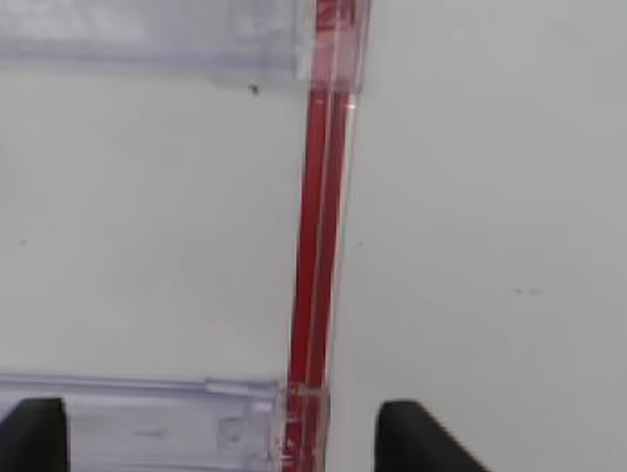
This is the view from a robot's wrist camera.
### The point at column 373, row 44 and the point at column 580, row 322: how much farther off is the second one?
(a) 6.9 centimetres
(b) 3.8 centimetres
b

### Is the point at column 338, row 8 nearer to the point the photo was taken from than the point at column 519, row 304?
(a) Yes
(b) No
a

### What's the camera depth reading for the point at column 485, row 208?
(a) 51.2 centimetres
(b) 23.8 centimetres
b

